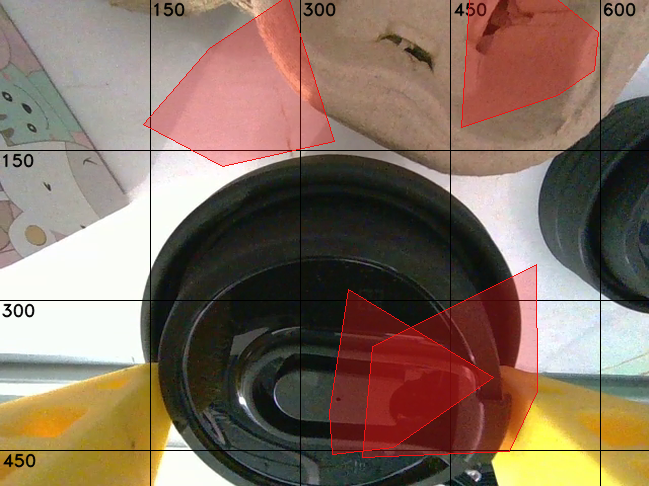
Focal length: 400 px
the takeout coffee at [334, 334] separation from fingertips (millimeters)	24
